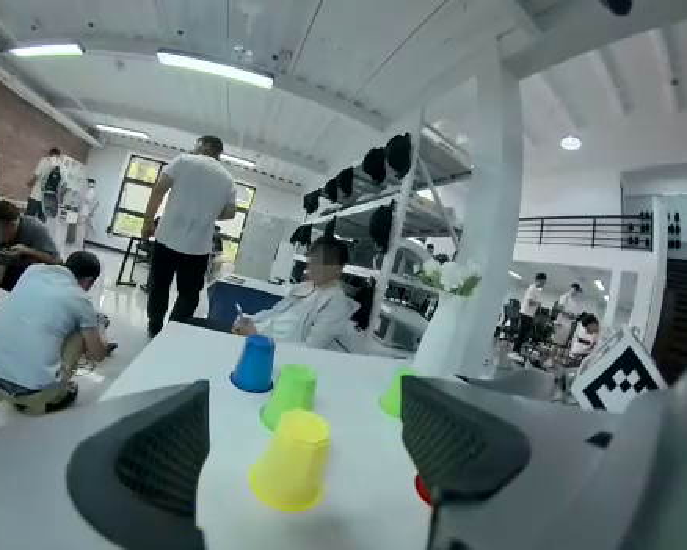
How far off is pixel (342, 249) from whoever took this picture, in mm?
approximately 1204 mm
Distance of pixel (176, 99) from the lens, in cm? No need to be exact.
approximately 244 cm
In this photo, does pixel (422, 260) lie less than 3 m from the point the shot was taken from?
yes
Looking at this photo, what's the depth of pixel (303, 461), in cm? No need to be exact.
approximately 16 cm
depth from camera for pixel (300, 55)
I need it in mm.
approximately 1737 mm
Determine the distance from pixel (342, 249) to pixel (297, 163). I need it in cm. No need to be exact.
approximately 350 cm
